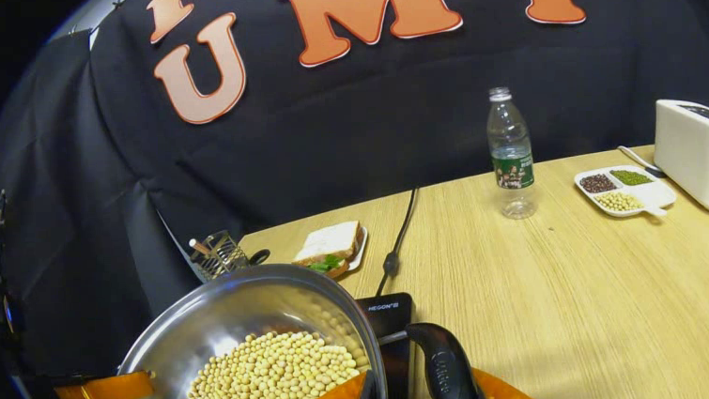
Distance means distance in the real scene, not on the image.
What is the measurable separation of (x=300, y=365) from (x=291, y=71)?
0.67 metres

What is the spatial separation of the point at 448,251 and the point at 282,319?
0.27m

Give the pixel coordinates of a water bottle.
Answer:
(511,151)

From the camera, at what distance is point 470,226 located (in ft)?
1.49

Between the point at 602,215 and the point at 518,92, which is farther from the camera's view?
the point at 518,92

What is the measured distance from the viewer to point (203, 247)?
19.36 inches

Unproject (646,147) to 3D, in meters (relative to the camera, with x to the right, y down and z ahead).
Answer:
(0.663, -0.181, 0.451)

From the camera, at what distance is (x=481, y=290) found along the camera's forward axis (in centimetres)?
32.0

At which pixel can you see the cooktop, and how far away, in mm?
(391,308), 291 mm

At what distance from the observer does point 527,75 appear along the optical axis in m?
0.55

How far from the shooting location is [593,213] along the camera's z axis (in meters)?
0.36

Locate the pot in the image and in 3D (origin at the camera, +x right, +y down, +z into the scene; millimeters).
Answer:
(234, 314), at (-119, 116, 250)

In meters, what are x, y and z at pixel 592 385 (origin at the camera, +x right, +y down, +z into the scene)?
(0.192, 0.172, 0.145)

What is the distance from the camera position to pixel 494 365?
0.22 meters

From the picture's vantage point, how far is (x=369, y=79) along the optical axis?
63.1cm

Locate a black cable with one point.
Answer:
(397, 243)

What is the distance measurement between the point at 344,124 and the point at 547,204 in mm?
476

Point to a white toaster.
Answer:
(707, 151)

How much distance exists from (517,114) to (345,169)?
45.1 cm

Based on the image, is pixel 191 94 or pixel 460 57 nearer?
pixel 460 57

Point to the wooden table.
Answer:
(637,310)

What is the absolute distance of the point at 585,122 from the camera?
0.56m

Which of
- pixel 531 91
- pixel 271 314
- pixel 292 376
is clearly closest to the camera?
pixel 292 376
